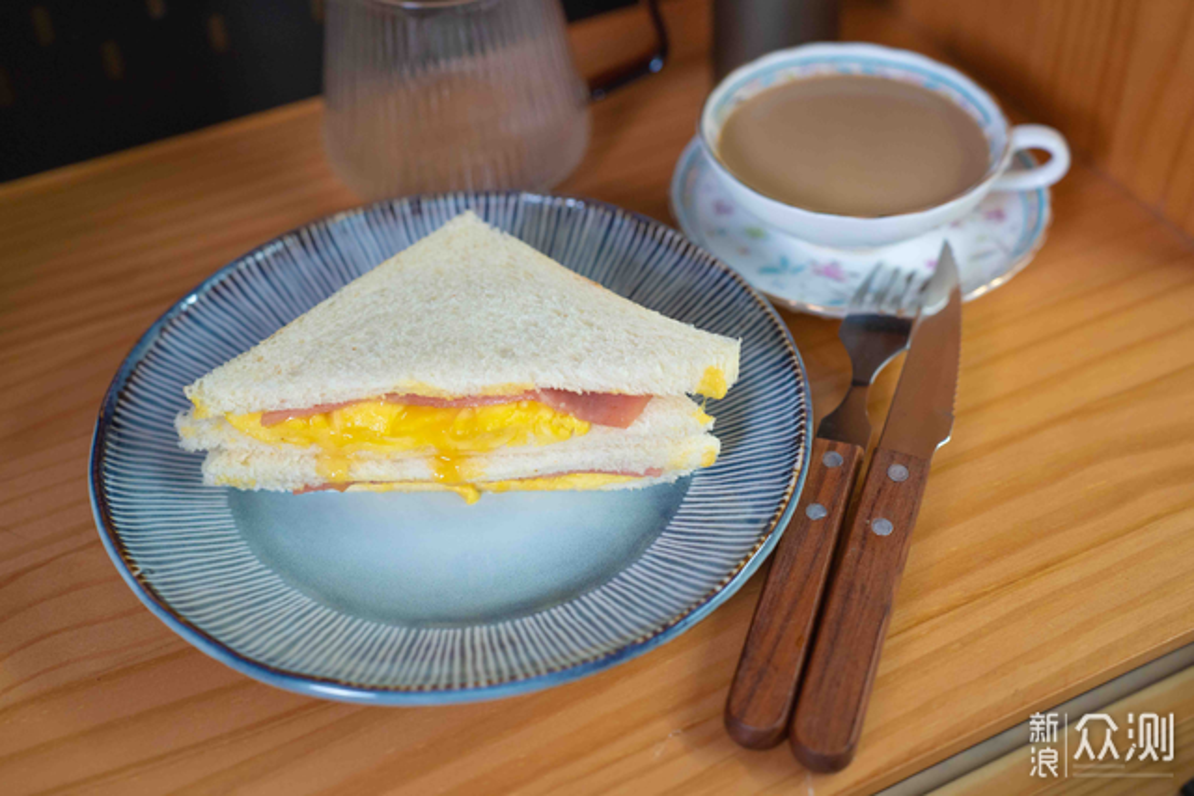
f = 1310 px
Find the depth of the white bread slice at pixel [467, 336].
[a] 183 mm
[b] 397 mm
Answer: [b] 397 mm
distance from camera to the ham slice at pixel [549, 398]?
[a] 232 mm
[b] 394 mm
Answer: [b] 394 mm
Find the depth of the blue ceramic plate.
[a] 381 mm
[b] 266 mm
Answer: [a] 381 mm
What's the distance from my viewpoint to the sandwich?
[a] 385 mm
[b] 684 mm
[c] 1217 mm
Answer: [a] 385 mm
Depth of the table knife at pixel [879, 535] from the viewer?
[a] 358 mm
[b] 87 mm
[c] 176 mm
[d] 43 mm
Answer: [a] 358 mm
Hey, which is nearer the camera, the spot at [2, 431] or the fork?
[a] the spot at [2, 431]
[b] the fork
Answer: [b] the fork
